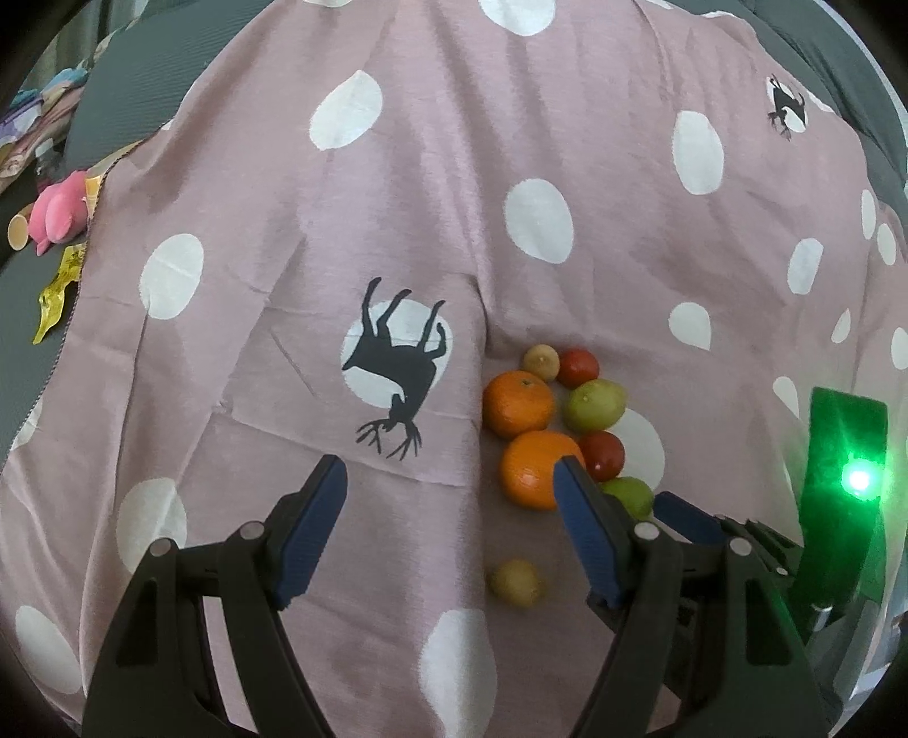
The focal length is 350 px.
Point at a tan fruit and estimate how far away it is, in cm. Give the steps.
Position in the image: (543, 362)
Endpoints: (526, 352), (559, 370)
Size in pixels = √((559 - 526)² + (370 - 352)²) = 38 px
Actual size ≈ 2.4 cm
Depth = focal length × actual size / size in pixels = 350 × 2.4 / 38 = 22.1 cm
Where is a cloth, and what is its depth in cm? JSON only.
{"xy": [588, 175], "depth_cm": 22.9}
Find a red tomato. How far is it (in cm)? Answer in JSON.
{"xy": [600, 447], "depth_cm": 18.2}
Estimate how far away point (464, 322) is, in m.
0.20
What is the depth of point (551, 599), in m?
0.15
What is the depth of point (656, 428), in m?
0.23
